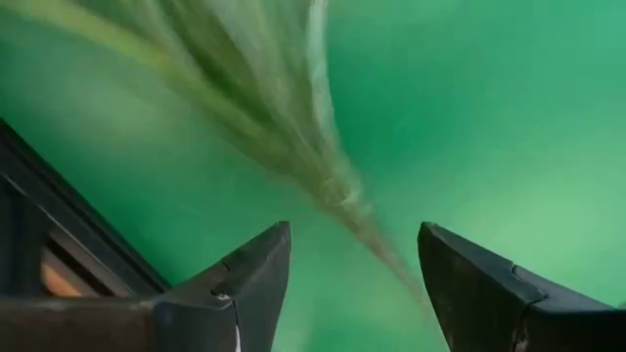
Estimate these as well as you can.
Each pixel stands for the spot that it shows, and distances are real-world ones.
As the crow flies, pixel (229, 86) to pixel (595, 243) is 8 in.
Pixel (229, 86) sits 6 in from the camera.
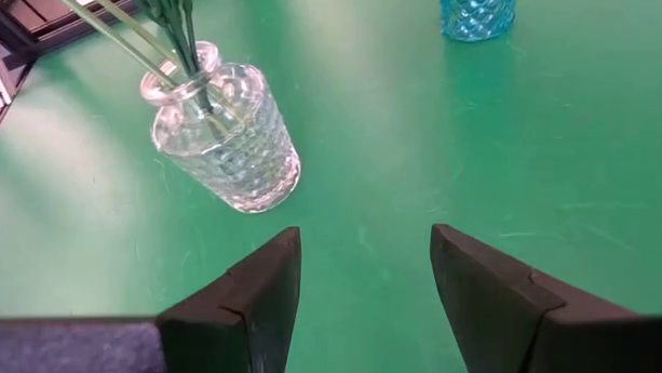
As the crow flies, pixel (532, 344) to pixel (350, 254) is 6 in.
Pixel (437, 112) sits 9 in from the camera.
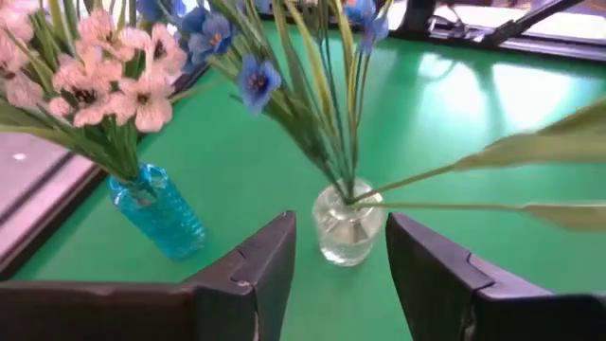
As the crow flies, pixel (98, 142) to pixel (106, 214) is 9 in.
Pixel (316, 171) sits 18 in from the camera.
